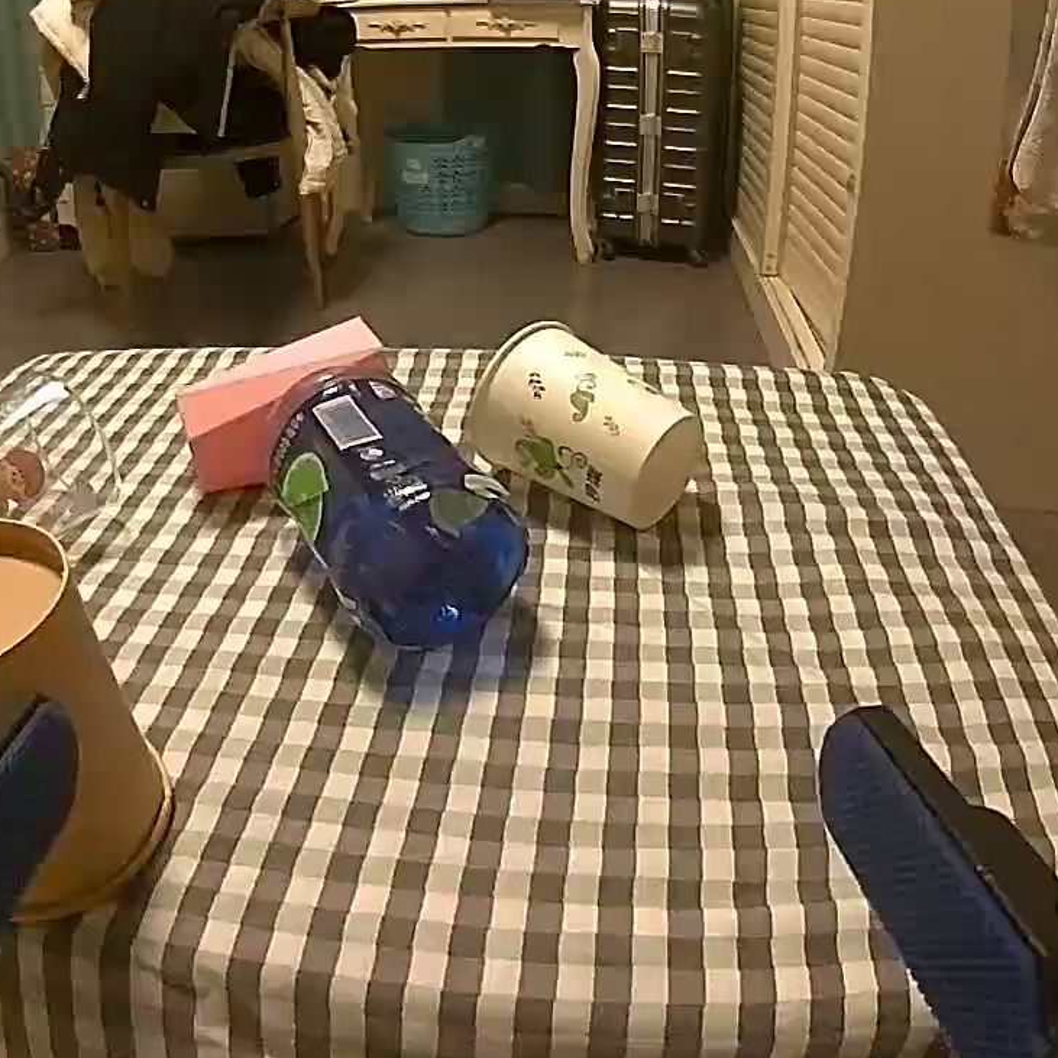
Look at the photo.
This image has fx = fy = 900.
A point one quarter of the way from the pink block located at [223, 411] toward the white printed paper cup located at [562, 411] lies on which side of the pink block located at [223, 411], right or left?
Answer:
Right.
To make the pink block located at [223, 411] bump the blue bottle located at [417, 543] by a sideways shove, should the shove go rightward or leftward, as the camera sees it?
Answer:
Rightward.
